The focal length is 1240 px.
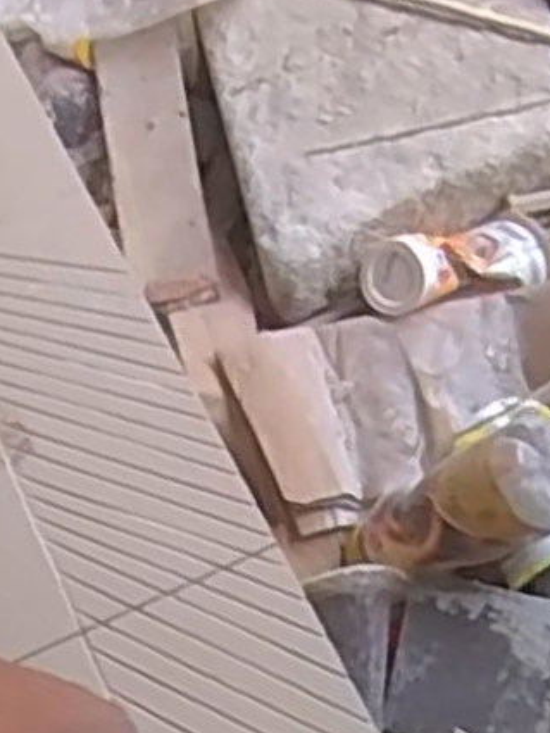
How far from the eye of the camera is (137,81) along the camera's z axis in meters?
0.761

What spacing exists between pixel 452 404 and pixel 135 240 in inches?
8.11

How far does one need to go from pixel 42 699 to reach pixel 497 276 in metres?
0.375

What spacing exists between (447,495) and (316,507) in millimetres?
83

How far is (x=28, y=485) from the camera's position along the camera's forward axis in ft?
1.972

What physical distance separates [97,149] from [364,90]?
172mm

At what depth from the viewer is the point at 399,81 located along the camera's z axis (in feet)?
2.386

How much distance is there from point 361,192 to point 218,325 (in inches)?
4.25

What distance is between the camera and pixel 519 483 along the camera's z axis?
557mm

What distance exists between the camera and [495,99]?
71.3 centimetres

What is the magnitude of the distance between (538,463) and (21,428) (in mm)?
252

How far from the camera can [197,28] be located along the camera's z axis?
775mm

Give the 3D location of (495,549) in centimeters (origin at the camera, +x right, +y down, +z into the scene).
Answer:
(10.1, 8.4, 57.3)

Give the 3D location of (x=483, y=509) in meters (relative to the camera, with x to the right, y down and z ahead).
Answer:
(0.095, 0.065, 0.568)

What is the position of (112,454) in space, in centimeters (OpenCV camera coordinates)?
(-8.1, 4.4, 61.2)

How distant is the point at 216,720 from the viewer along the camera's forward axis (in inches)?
21.52

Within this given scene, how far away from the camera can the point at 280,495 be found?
2.073 feet

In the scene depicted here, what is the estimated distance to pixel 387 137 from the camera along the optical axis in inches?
27.83
